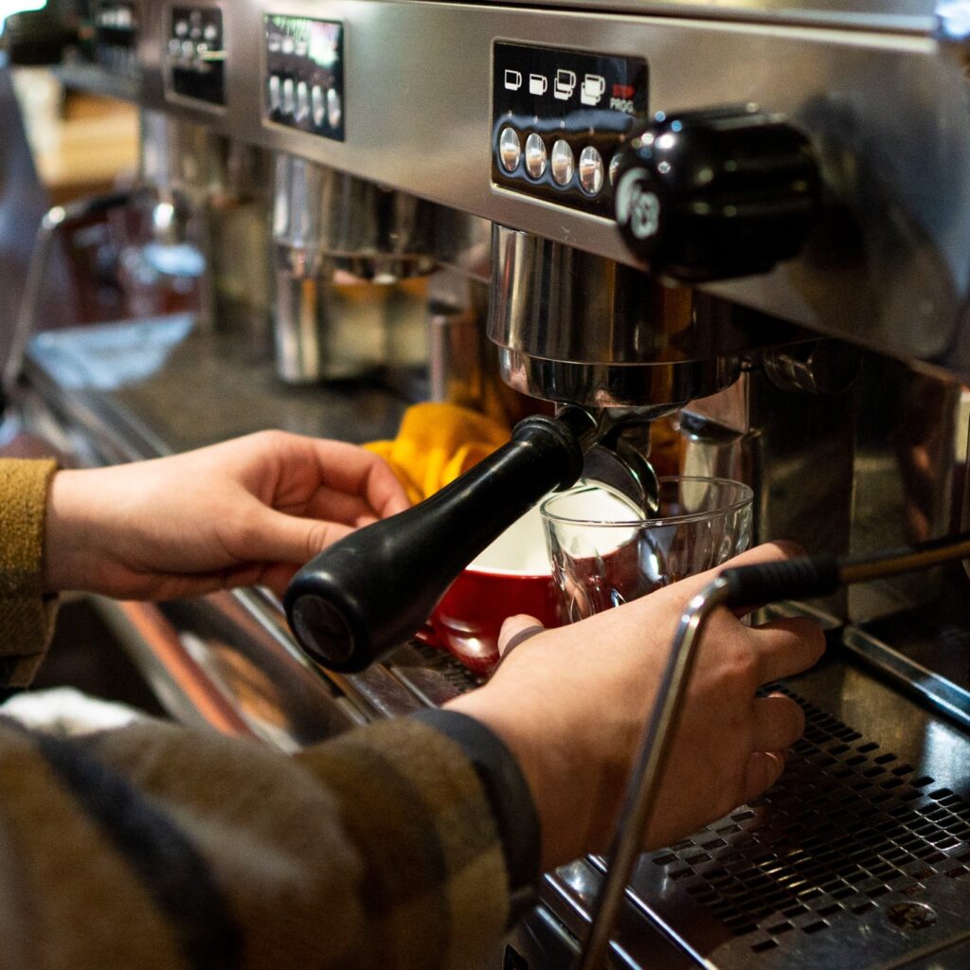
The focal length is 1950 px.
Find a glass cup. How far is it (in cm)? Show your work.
Location: (640, 543)
Edges: (553, 563), (749, 511)
Apparent span = √((749 − 553)² + (563 − 511)²) = 203 px
Physical span ≈ 7.4 cm
Distance = focal length × physical span ÷ apparent span = 1950 × 7.4 ÷ 203 = 71.1 cm
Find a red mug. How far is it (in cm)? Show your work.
Location: (496, 597)
Edges: (448, 651), (543, 534)
Apparent span = √((543 − 448)² + (651 − 534)²) = 151 px
Physical span ≈ 5.9 cm
Distance = focal length × physical span ÷ apparent span = 1950 × 5.9 ÷ 151 = 76.2 cm
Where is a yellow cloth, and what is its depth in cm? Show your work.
Location: (438, 445)
Edges: (389, 462), (499, 424)
Apparent span = √((499 − 389)² + (462 − 424)²) = 116 px
Physical span ≈ 5.5 cm
Distance = focal length × physical span ÷ apparent span = 1950 × 5.5 ÷ 116 = 92.5 cm
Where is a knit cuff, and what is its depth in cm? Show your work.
Location: (498, 798)
Edges: (458, 712), (533, 898)
Apparent span = √((533 − 458)² + (898 − 712)²) = 201 px
Physical span ≈ 6.1 cm
Distance = focal length × physical span ÷ apparent span = 1950 × 6.1 ÷ 201 = 59.2 cm
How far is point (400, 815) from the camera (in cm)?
57.9
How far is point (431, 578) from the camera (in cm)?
60.9
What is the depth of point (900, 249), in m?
0.538
